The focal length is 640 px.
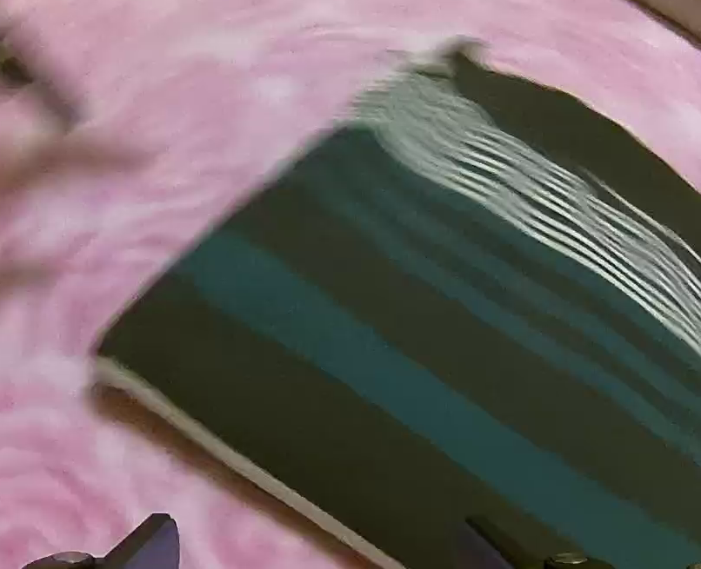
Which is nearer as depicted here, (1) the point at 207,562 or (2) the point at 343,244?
(1) the point at 207,562

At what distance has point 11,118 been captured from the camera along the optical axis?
262 mm

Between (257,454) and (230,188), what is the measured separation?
0.116 m

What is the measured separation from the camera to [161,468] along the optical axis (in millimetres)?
195

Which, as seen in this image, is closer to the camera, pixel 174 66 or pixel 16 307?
pixel 16 307

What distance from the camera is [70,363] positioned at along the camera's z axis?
20.7cm

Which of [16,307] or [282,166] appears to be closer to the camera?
[16,307]

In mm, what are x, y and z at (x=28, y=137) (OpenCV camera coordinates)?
(-140, -69, 258)

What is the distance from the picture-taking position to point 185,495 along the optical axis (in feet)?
0.630

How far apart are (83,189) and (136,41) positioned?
110mm

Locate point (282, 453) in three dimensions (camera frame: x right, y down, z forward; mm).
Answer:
(-22, 55, 206)

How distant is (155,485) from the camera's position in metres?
0.191

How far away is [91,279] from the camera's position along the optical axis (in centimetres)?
22.7

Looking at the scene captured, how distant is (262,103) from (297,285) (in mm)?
104

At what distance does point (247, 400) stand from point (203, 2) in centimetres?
24.7

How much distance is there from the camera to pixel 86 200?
9.73 inches

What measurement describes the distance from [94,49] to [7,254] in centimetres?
13.6

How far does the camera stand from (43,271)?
0.737 feet

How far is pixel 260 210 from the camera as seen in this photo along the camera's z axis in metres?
0.263

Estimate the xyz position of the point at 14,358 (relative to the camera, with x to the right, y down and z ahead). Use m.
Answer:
(-0.116, 0.023, 0.204)

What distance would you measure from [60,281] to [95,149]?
0.069 meters
